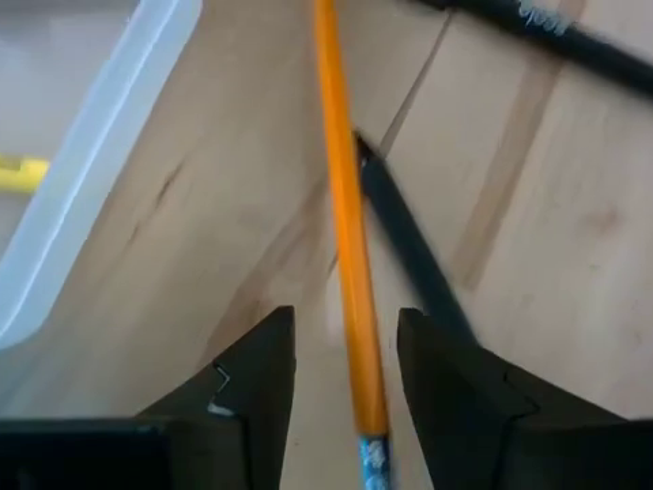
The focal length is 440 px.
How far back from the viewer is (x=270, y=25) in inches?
6.67

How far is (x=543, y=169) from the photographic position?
0.173 m

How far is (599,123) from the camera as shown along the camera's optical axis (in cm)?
18.1

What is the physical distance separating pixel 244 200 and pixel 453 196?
77 millimetres

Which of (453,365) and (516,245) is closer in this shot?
(453,365)

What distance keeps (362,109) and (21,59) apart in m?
0.123

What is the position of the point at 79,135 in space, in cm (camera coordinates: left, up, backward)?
(5.8, 2.6, -10.0)

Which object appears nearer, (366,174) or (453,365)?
(453,365)

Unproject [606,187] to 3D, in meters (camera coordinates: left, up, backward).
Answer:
(-0.109, 0.023, -0.175)

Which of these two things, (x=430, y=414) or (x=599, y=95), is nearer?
(x=430, y=414)

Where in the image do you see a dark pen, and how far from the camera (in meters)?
[412, 259], 0.142 meters

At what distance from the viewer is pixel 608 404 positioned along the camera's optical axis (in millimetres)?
157

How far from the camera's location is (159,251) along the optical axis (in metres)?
0.147

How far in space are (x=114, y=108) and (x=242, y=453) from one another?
0.089m

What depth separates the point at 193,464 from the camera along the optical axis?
0.038 meters

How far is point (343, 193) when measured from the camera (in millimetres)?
139

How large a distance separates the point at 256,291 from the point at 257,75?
0.266ft

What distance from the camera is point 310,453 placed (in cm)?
14.0
